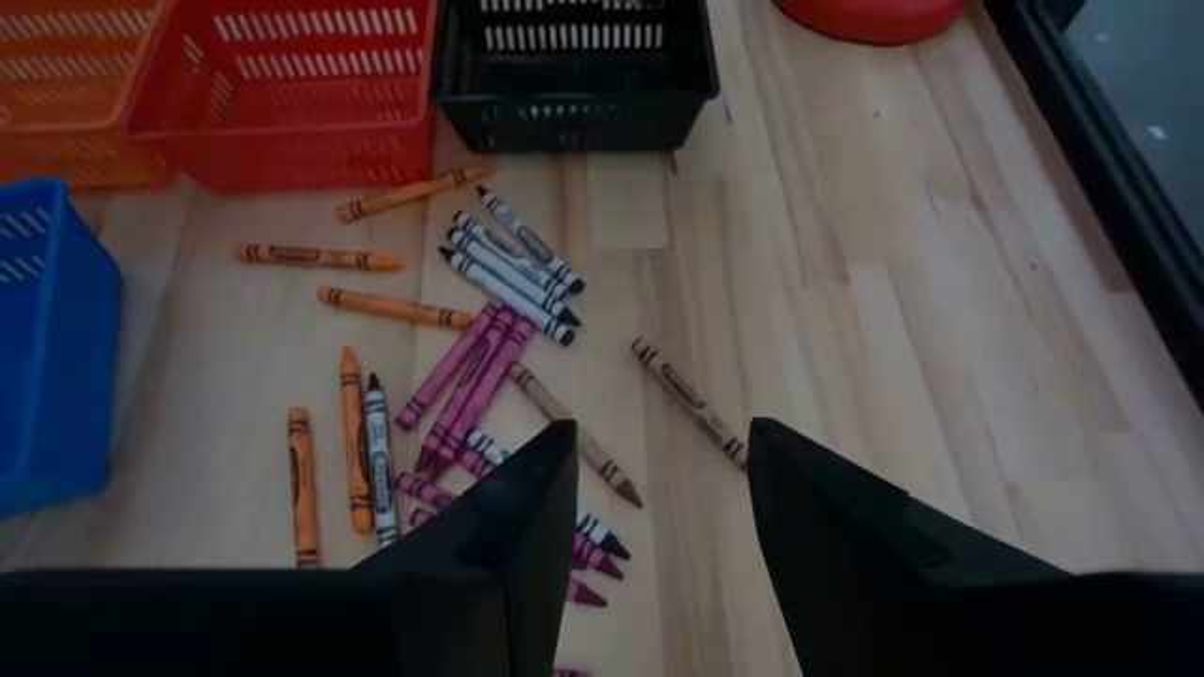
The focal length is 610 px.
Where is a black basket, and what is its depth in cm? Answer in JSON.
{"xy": [584, 76], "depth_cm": 39.6}
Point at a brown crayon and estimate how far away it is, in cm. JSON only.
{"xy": [697, 405], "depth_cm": 29.3}
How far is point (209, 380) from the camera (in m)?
0.300
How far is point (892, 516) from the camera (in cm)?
7.0
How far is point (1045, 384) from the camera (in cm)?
30.4
